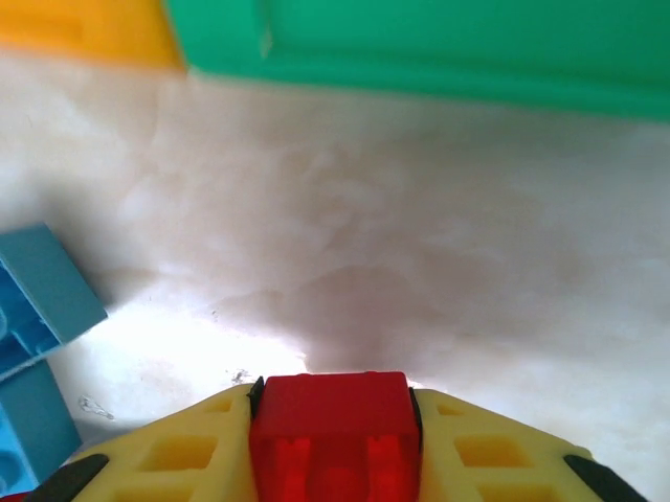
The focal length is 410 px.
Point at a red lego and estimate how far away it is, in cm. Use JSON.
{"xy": [336, 438], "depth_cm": 7.2}
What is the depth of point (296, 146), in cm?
11.0
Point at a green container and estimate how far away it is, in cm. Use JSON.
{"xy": [573, 54], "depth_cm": 6.8}
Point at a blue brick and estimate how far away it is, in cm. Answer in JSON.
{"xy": [49, 305], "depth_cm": 10.2}
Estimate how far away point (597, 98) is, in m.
0.074
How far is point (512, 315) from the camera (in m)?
0.118
